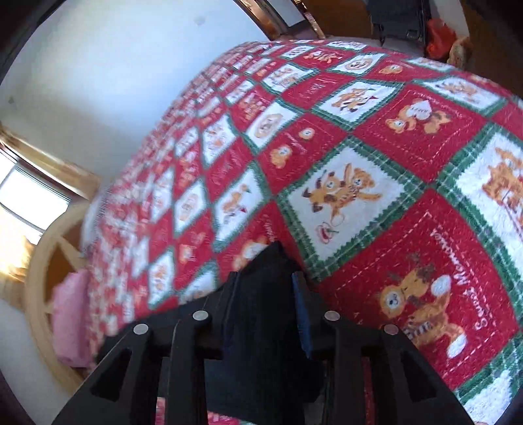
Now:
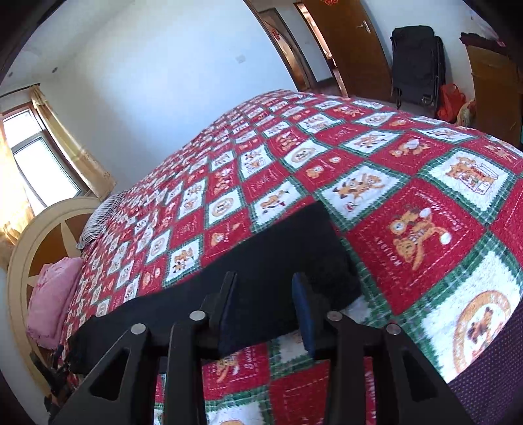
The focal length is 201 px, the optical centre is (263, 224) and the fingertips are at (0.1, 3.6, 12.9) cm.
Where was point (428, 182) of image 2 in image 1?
[454, 209]
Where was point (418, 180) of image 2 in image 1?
[438, 200]
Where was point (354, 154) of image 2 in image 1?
[332, 123]
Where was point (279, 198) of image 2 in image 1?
[241, 200]
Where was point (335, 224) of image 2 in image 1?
[304, 263]
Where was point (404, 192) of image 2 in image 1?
[412, 221]
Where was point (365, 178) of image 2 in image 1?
[350, 175]
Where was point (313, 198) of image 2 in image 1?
[277, 206]
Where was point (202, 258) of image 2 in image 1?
[175, 278]
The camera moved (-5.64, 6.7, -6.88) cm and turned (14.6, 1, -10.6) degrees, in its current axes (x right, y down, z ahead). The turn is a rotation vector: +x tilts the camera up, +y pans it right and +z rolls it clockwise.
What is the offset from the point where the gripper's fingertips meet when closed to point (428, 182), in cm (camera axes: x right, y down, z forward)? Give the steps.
Same point in image 1: (454, 209)
Lens distortion: too large to triangulate
Depth ≈ 14.1 cm
Right of the camera ≈ 15.7 cm
Down from the camera ≈ -4.0 cm
Offset = (right, down, depth) − fingertips = (15.7, -4.0, 14.1) − (0.1, 3.6, 12.9) = (15.6, -7.6, 1.2) cm
Would the fingertips close on that exact spot? no
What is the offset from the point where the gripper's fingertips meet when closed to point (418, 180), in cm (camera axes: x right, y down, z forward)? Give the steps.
Same point in image 1: (438, 200)
Lens distortion: too large to triangulate
Depth ≈ 15.2 cm
Right of the camera ≈ 15.4 cm
Down from the camera ≈ -4.3 cm
Offset = (right, down, depth) − fingertips = (15.4, -4.3, 15.2) − (0.1, 3.6, 12.9) = (15.3, -7.9, 2.3) cm
Would the fingertips close on that exact spot? no
